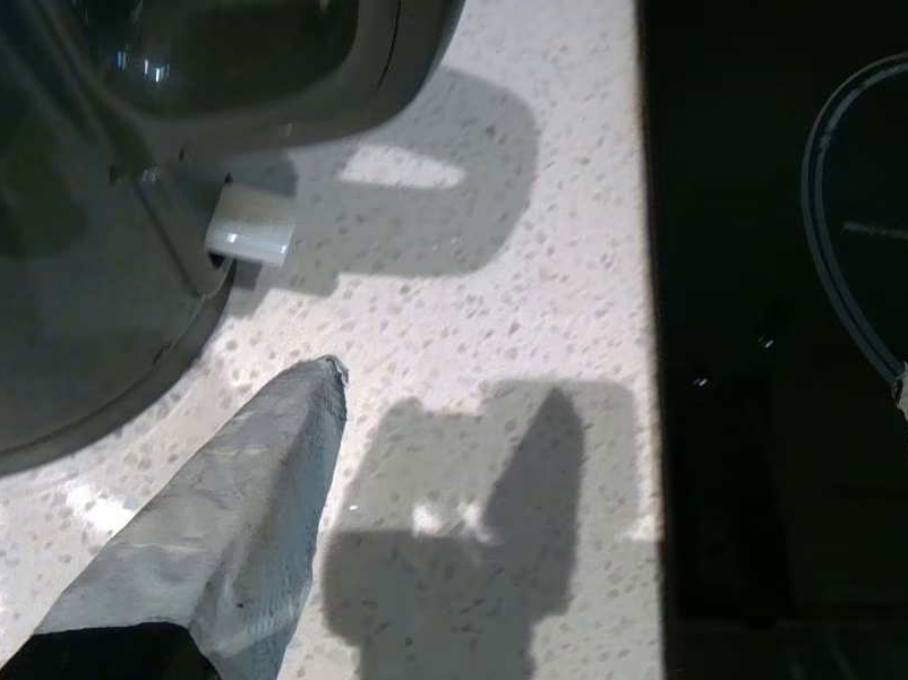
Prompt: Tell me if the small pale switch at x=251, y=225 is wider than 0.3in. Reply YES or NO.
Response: YES

